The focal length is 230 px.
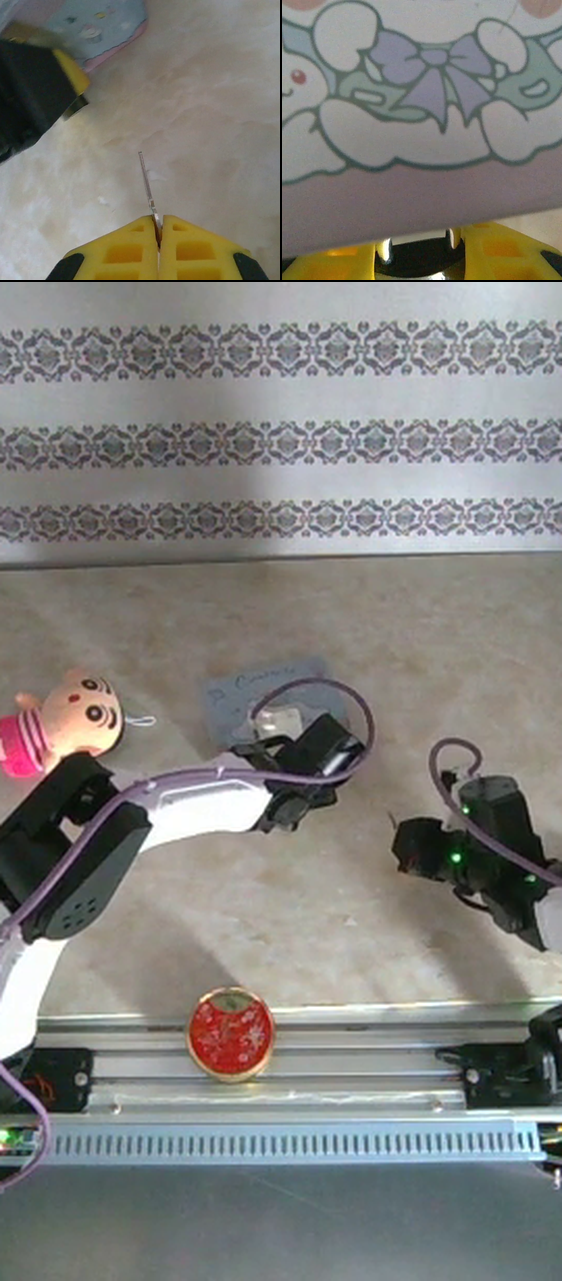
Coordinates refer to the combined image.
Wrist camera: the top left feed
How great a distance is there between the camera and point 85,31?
0.552ft

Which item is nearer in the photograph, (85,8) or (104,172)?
(85,8)

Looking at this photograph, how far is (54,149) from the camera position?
23.6 cm

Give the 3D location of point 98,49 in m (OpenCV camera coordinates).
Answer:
(-0.033, -0.073, 0.189)

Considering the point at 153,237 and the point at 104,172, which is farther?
the point at 104,172

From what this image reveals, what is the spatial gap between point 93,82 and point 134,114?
64 mm

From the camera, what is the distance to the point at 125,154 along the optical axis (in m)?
0.174

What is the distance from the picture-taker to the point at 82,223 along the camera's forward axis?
0.192 m

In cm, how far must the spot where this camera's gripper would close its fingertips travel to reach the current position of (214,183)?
5.1

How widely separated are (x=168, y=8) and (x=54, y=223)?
0.678 feet

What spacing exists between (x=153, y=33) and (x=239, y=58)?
7.5 centimetres

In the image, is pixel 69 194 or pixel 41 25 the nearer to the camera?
pixel 41 25

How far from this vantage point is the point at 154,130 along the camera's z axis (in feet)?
0.527

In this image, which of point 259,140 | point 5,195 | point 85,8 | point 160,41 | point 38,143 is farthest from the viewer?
point 5,195

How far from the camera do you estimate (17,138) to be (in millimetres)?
131

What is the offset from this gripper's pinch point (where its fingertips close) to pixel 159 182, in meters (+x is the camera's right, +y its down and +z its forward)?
(0.006, -0.008, 0.058)

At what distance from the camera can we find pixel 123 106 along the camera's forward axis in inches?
7.25

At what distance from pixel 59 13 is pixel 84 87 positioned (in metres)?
0.053

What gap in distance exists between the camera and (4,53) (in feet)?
0.431

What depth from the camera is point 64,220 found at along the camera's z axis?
20.7 cm

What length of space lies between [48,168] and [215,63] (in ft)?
0.611

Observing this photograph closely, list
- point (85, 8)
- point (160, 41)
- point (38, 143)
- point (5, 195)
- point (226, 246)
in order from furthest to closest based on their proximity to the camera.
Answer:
1. point (5, 195)
2. point (38, 143)
3. point (160, 41)
4. point (85, 8)
5. point (226, 246)

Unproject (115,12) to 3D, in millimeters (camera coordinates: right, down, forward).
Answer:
(-17, -87, 158)

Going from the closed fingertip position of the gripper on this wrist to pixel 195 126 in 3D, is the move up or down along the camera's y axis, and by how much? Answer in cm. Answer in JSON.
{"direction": "up", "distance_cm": 4.5}

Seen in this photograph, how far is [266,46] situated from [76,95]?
12.7 centimetres

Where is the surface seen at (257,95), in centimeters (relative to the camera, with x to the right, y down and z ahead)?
(6.4, -2.4, 12.0)

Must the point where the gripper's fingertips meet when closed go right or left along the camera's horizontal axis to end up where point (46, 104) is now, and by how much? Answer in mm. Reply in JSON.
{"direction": "left", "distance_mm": 63}
